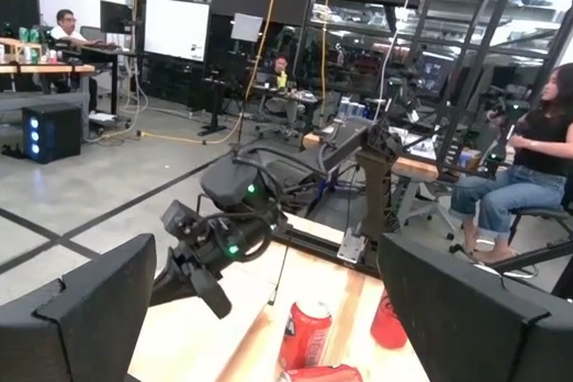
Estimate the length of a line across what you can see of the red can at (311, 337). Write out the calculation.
Physical size ≈ 6.1 cm
Edges: (286, 331), (325, 341)
Size in pixels = √((325 − 286)² + (341 − 331)²) = 40 px
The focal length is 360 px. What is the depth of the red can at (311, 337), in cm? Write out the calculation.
Depth = focal length × physical size / size in pixels = 360 × 6.1 / 40 = 54.9 cm
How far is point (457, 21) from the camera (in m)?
3.143
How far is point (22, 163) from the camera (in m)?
3.071
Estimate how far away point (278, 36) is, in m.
3.465
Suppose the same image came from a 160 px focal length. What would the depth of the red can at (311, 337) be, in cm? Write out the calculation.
Depth = focal length × physical size / size in pixels = 160 × 6.1 / 40 = 24.4 cm
